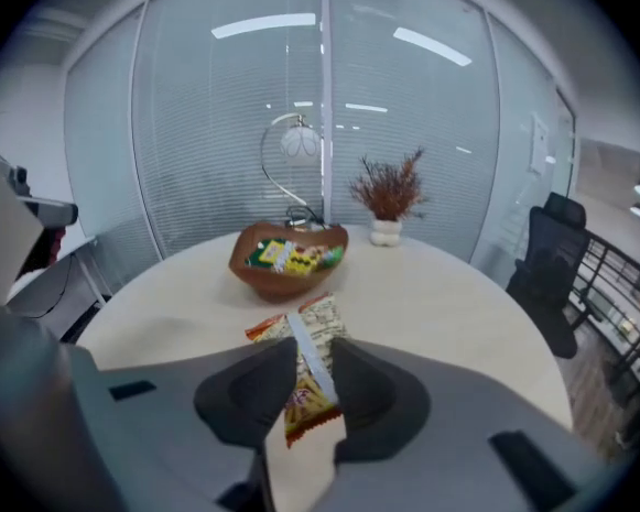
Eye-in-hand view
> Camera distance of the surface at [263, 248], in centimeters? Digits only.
38
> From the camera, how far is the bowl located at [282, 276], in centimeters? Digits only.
23
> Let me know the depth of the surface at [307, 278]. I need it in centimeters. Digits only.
24
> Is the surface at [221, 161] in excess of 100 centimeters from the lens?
No
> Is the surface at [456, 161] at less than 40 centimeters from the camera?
No
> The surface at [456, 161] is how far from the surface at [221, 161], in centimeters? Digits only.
119
